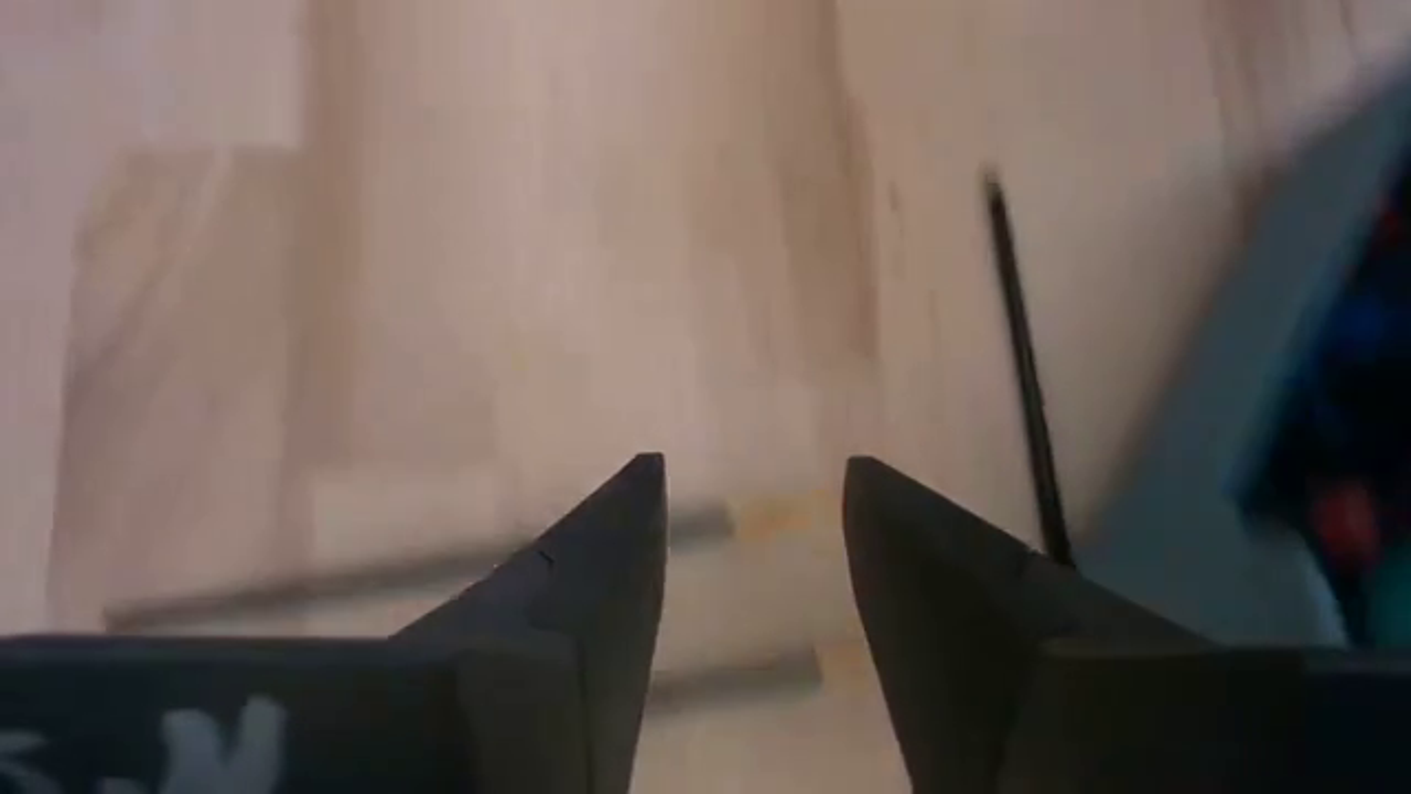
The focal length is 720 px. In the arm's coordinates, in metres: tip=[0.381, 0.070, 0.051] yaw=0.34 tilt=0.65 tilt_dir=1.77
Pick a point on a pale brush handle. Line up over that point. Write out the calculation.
Pale brush handle: at (397, 567)
Spot straight below the gripper: (717, 551)
Gap right in the image ~ -0.072 m
Gap up in the image ~ -0.004 m
Image right, in the arm's axes = (cos(yaw), sin(yaw)) = (cos(0.34), sin(0.34)) = (0.943, 0.333)
Image up, in the arm's axes = (-sin(yaw), cos(yaw)) = (-0.333, 0.943)
Move = gap right * image right + gap up * image up = -0.072 * (0.943, 0.333) + (-0.004) * (-0.333, 0.943) = (-0.067, -0.028) m
Target = tip + move = (0.381, 0.070) + (-0.067, -0.028) = (0.314, 0.042) m
Distance to move = sqrt((-0.067)**2 + (-0.028)**2) = 0.073 m
Lined up before the move (within 0.02 m)? 0.073 >= 0.02, so no
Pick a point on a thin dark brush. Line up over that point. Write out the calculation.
Thin dark brush: at (1019, 351)
Spot straight below the gripper: (717, 551)
Gap right in the image ~ 0.079 m
Gap up in the image ~ 0.053 m
Image right, in the arm's axes = (cos(yaw), sin(yaw)) = (cos(0.34), sin(0.34)) = (0.943, 0.333)
Image up, in the arm's axes = (-sin(yaw), cos(yaw)) = (-0.333, 0.943)
Move = gap right * image right + gap up * image up = 0.079 * (0.943, 0.333) + 0.053 * (-0.333, 0.943) = (0.057, 0.076) m
Target = tip + move = (0.381, 0.070) + (0.057, 0.076) = (0.438, 0.146) m
Distance to move = sqrt(0.057**2 + 0.076**2) = 0.095 m
Lined up before the move (within 0.02 m)? 0.095 >= 0.02, so no
